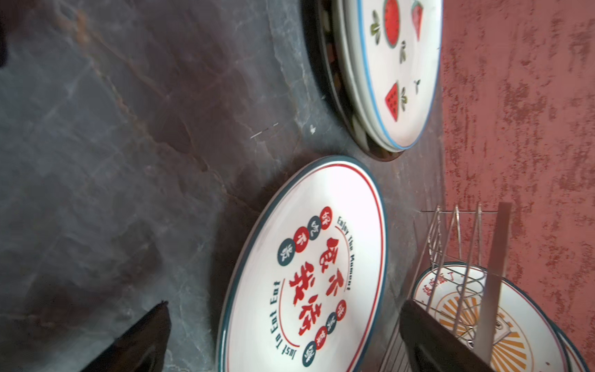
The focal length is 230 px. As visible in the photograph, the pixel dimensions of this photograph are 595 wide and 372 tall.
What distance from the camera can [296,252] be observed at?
0.17m

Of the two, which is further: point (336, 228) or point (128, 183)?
point (336, 228)

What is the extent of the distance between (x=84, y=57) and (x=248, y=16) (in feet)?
0.28

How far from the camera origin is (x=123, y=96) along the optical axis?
3.63 inches

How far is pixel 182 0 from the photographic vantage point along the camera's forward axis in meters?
0.10

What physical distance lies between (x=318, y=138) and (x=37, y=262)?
0.549 ft

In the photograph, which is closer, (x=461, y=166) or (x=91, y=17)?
(x=91, y=17)

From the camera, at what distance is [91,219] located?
0.290ft

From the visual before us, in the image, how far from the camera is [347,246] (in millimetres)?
225

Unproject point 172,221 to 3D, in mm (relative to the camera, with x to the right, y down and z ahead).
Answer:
(-61, 16, 111)

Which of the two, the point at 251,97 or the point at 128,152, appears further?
the point at 251,97

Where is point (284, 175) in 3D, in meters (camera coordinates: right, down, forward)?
(-0.009, -0.007, 0.163)

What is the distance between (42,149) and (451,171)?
0.65m

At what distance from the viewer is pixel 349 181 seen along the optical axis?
0.19 meters

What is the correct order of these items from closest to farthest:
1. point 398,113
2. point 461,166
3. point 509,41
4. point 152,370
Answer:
point 152,370 < point 398,113 < point 509,41 < point 461,166

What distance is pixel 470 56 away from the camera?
1.427 ft

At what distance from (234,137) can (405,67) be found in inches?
7.83

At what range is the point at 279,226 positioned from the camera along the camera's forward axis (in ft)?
0.49

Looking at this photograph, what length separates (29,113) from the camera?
74 mm

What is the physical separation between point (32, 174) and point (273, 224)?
103mm

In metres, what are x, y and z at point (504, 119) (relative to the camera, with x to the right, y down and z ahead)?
(0.382, -0.115, 0.450)

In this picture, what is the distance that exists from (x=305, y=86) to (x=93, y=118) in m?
0.13

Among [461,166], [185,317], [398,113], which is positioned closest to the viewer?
[185,317]
